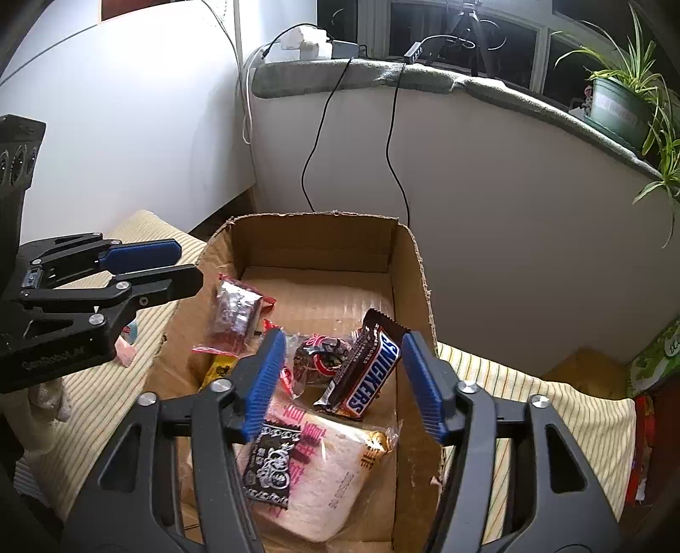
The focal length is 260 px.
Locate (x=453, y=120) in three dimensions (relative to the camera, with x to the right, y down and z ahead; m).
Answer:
(0.171, -0.228, 0.328)

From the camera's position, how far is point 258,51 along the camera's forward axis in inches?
16.77

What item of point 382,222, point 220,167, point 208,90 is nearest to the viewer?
point 382,222

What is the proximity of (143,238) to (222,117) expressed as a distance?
0.34m

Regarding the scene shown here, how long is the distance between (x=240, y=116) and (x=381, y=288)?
1.766 ft

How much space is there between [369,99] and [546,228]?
1.225 feet

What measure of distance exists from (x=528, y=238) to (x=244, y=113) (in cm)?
65.8

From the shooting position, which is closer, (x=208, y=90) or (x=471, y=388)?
(x=471, y=388)

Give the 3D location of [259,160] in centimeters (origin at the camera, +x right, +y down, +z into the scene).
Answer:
(-20.4, -26.7, 58.4)

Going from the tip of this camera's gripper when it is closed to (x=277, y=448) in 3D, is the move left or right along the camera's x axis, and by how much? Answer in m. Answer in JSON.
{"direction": "left", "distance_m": 0.035}

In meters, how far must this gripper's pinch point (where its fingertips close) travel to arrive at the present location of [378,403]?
0.08

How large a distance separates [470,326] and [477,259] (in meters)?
0.21

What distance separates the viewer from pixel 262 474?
0.10 m

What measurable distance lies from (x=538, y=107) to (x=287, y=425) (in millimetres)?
460

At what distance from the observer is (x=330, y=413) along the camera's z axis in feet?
0.47

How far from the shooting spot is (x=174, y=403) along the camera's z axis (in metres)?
0.07

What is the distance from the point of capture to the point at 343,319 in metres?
0.22

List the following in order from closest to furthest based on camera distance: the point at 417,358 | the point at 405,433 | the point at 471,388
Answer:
the point at 471,388, the point at 417,358, the point at 405,433

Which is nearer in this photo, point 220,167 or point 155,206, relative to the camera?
point 155,206

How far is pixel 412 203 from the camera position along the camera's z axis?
0.47 meters

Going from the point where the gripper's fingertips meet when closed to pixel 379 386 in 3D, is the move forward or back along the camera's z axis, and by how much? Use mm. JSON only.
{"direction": "forward", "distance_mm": 20}

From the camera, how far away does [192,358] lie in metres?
0.17

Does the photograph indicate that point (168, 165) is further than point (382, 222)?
Yes

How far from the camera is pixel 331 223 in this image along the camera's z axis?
231 mm

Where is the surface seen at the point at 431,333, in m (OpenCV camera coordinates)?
(0.053, 0.038, 0.146)

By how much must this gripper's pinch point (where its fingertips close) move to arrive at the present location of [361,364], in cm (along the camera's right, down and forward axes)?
(1.0, 2.1, 2.2)

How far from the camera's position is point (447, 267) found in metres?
0.52
